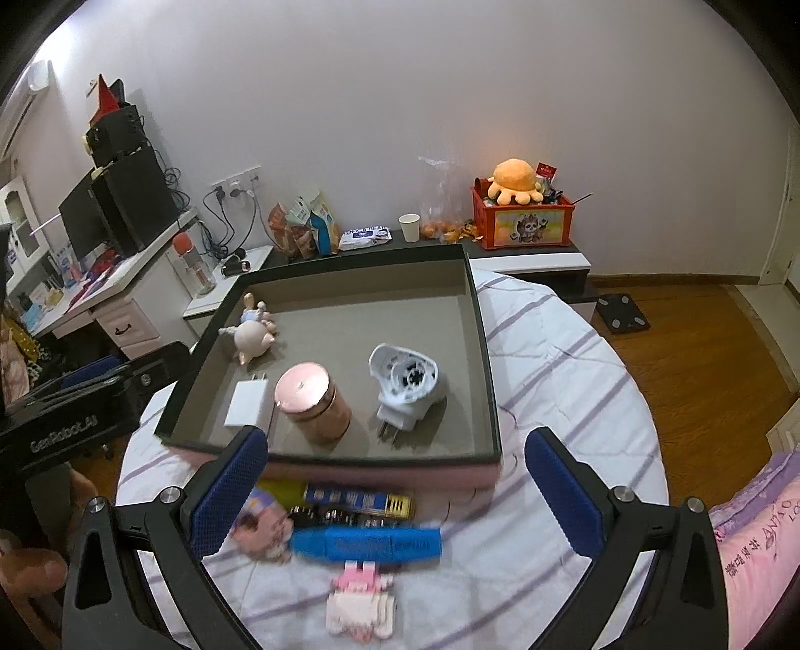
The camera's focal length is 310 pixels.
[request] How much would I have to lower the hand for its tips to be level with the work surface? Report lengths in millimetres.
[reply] The tips are 106 mm up.
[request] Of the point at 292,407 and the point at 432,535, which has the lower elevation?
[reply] The point at 432,535 is lower.
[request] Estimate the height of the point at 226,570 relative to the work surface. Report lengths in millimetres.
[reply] It's 0 mm up.
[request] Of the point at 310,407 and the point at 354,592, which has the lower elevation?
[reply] It's the point at 354,592.
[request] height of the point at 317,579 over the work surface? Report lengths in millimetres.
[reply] Its height is 0 mm.
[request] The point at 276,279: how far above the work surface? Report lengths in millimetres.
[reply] Its height is 39 mm.
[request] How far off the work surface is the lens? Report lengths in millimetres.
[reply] It's 223 mm up.
